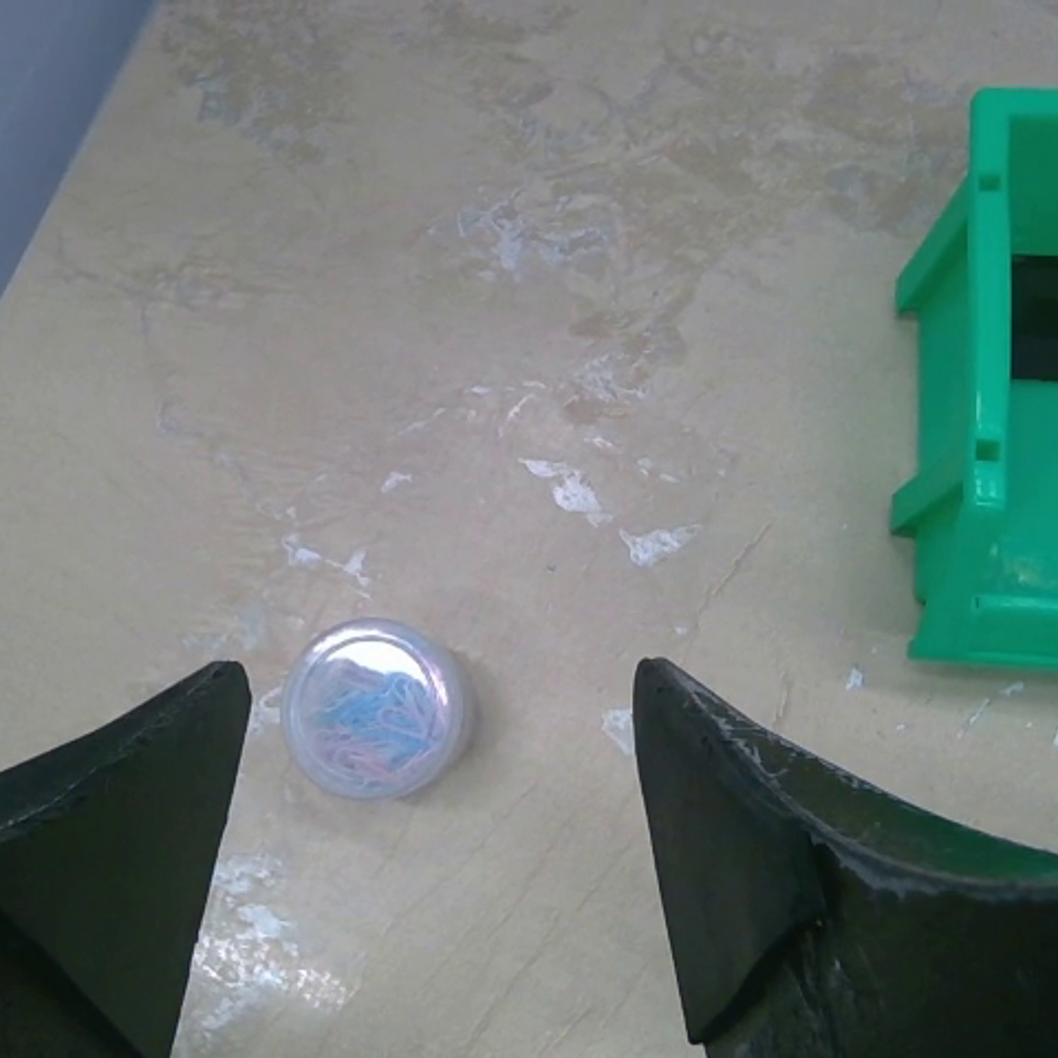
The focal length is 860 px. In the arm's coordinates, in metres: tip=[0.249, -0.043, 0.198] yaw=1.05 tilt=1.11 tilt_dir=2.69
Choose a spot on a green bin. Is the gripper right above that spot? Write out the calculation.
Green bin: at (1039, 508)
Where the gripper would land: (525, 734)
Error right in the image ≈ 0.193 m
Error up in the image ≈ 0.081 m
Image right, in the arm's axes = (cos(yaw), sin(yaw)) = (cos(1.05), sin(1.05)) = (0.498, 0.867)
Image up, in the arm's axes = (-sin(yaw), cos(yaw)) = (-0.867, 0.498)
Move = error right × image right + error up × image up = 0.193 × (0.498, 0.867) + 0.081 × (-0.867, 0.498) = (0.026, 0.208) m
Target = tip + move = (0.249, -0.043) + (0.026, 0.208) = (0.275, 0.165) m
Length of the move = √(0.026² + 0.208²) = 0.210 m
Lined up (within 0.02 m)? 0.210 ≥ 0.02, so no
